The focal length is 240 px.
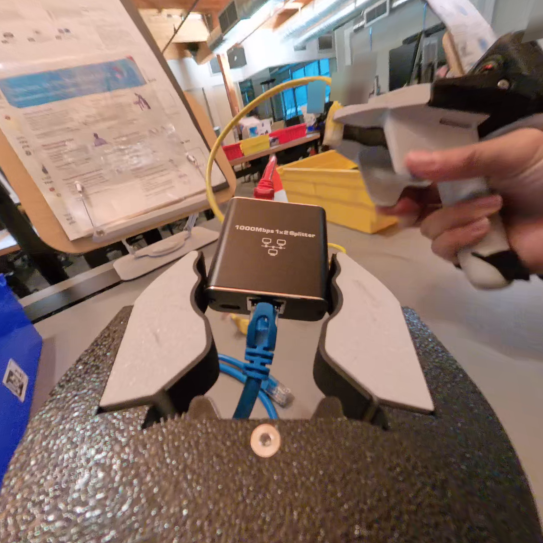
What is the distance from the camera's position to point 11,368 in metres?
0.239

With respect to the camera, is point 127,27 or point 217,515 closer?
point 217,515

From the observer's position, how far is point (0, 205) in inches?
23.79

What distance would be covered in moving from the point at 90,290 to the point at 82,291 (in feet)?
0.071

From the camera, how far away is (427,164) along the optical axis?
148mm

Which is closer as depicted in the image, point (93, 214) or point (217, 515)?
point (217, 515)

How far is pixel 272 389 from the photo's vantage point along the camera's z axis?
19.5 centimetres

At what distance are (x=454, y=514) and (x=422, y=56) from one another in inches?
108.53

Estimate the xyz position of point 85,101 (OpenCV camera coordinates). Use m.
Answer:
(-0.315, -0.288, 0.410)

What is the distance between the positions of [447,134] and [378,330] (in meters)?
0.153

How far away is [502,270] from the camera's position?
0.156 meters

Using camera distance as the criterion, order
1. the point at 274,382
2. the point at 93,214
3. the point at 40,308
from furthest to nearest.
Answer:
the point at 40,308 → the point at 93,214 → the point at 274,382

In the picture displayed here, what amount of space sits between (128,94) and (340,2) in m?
6.998

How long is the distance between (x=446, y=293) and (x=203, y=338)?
26.8 cm

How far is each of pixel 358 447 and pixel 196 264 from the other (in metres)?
0.089

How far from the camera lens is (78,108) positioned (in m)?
0.404

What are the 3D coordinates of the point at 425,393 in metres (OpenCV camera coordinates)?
(0.039, 0.031, 0.062)

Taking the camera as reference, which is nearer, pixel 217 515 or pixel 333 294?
pixel 217 515

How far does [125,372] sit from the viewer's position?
2.56 inches

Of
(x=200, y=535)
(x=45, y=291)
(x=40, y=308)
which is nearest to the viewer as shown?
(x=200, y=535)

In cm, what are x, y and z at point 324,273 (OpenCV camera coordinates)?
(2.3, 0.1, 10.9)

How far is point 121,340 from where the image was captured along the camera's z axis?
0.242 feet

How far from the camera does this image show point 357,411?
6.6 cm
